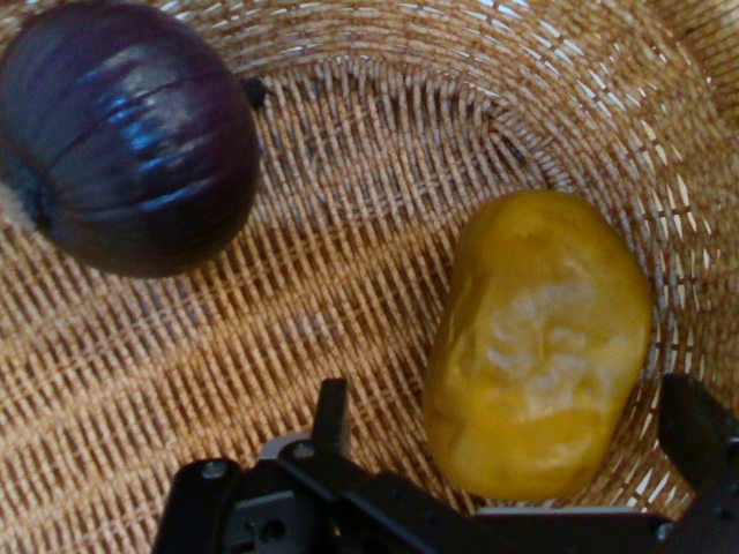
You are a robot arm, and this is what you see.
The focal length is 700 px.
### If I'm looking through this camera, how far away is point (147, 262)? A rough figure will do.
7 inches

### Which is nearer to us in this shot, the dark purple onion at (121, 139) or point (457, 458)?
the dark purple onion at (121, 139)

### Which is nearest the camera out of point (714, 164) and point (514, 110)?
point (714, 164)

